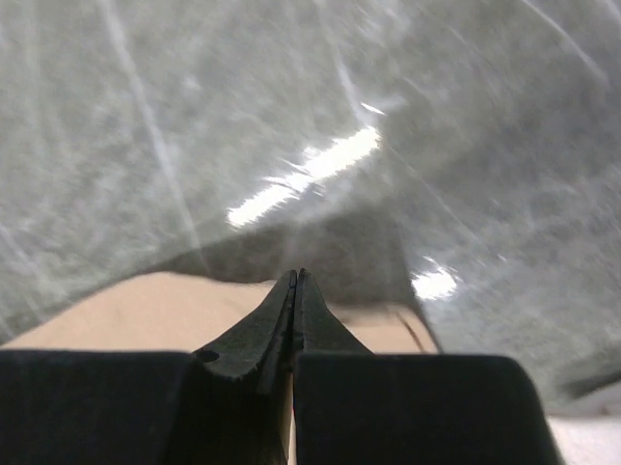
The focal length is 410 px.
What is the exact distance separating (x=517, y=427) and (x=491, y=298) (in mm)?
174

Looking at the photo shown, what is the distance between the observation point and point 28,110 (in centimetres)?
26.4

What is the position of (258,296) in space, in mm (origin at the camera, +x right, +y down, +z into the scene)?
(-30, 36, 232)

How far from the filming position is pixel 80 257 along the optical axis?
295 mm

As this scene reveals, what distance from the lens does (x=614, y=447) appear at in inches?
6.23

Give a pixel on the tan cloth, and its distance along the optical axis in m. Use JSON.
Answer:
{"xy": [138, 311], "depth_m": 0.284}

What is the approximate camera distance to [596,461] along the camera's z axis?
0.16 metres

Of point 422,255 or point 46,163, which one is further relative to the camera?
point 46,163

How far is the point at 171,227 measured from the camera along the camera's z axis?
0.822 ft

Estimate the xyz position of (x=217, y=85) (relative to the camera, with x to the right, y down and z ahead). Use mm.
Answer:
(-47, -74, 206)

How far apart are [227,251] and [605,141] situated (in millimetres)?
188

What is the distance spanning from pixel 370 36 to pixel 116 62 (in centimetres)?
14.3

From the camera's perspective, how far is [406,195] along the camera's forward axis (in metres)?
0.19

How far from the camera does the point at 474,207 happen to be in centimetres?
17.8

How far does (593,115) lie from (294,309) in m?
0.14

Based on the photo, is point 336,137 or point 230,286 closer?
point 336,137

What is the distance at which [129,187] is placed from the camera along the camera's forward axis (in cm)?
25.3

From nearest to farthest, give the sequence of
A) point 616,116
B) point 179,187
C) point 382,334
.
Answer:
point 616,116 < point 382,334 < point 179,187
